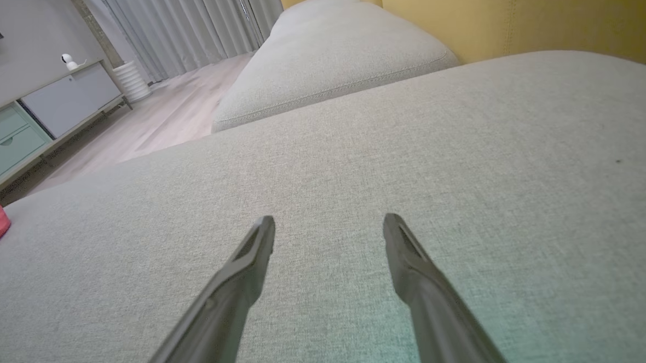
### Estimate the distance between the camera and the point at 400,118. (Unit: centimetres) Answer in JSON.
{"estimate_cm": 27.3}

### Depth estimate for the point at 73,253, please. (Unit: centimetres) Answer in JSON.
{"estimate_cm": 24.1}

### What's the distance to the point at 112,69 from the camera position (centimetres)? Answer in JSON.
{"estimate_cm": 259.2}

